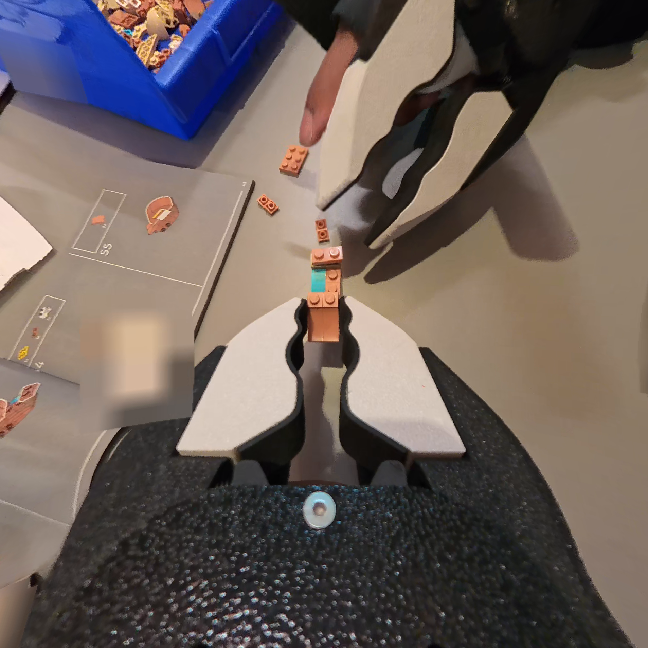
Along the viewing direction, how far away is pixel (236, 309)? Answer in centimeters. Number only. 19.1
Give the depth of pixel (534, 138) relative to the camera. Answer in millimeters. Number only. 204
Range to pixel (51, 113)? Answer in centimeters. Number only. 25.5
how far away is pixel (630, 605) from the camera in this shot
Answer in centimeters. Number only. 13.4
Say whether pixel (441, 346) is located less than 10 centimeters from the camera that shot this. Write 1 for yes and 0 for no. 0
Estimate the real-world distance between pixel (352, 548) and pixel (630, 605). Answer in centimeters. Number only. 19.8
